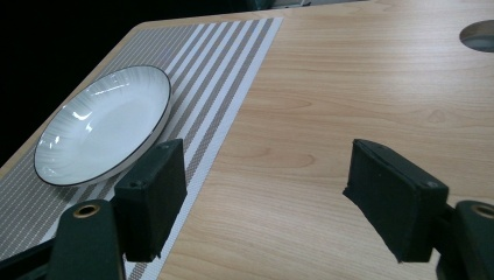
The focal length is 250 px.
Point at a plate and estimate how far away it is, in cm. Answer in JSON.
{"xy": [105, 127], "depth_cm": 33.1}
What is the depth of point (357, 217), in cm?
18.2
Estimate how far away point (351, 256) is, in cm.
16.9
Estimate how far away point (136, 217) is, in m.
0.07
